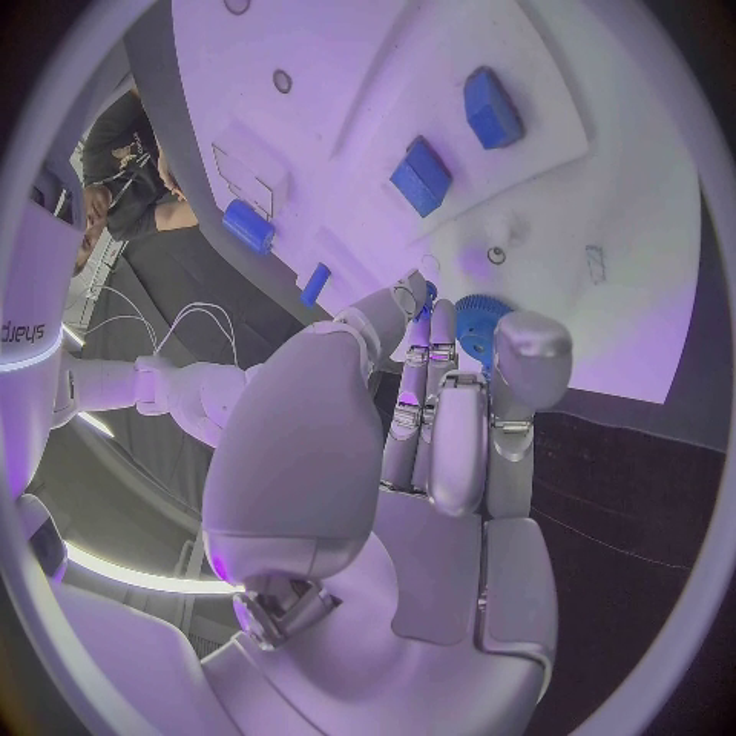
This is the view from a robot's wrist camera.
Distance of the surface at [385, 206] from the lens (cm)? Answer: 11.4
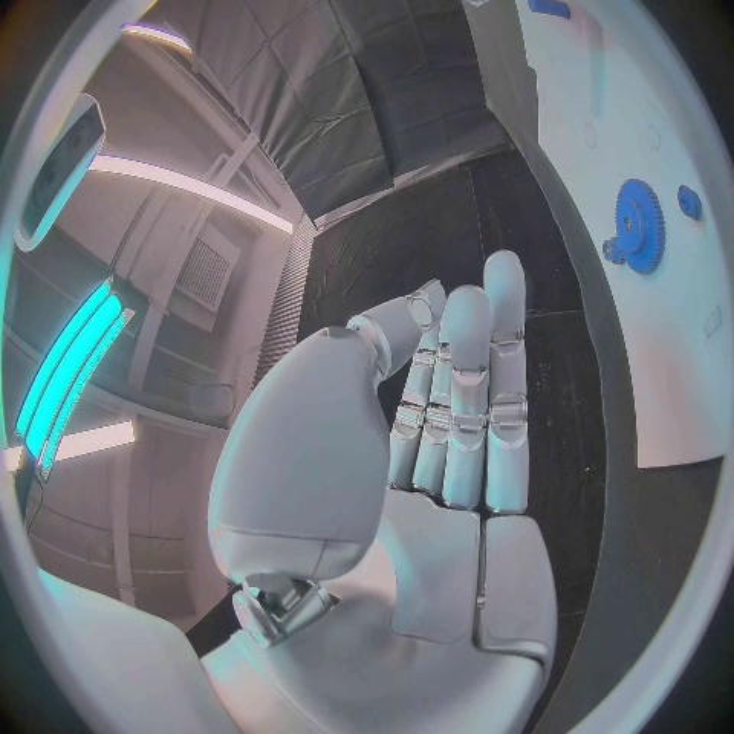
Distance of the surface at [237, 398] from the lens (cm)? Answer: 136.0
